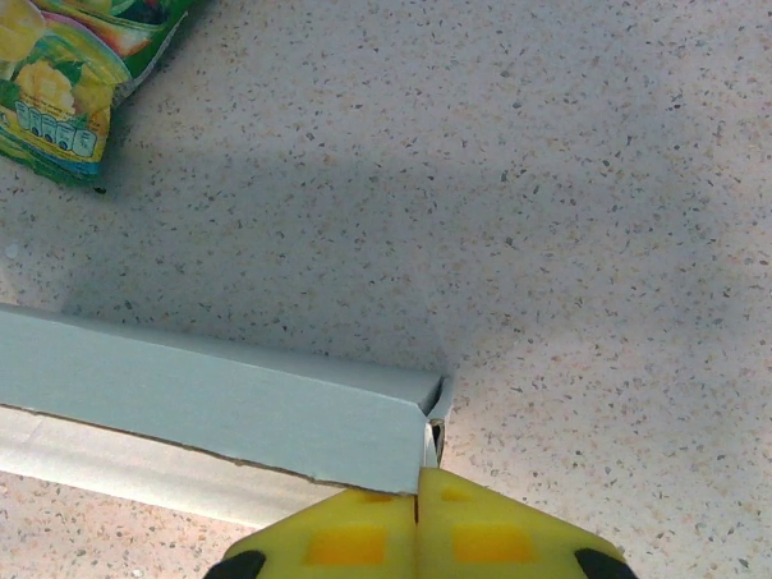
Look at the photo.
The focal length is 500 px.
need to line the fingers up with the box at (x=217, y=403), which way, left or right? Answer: left
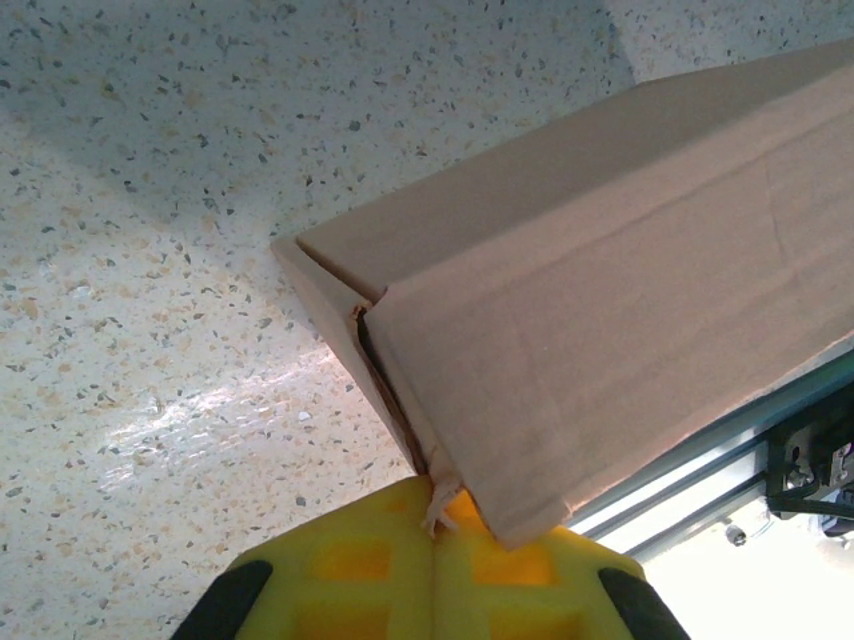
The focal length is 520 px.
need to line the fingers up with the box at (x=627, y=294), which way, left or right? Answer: right
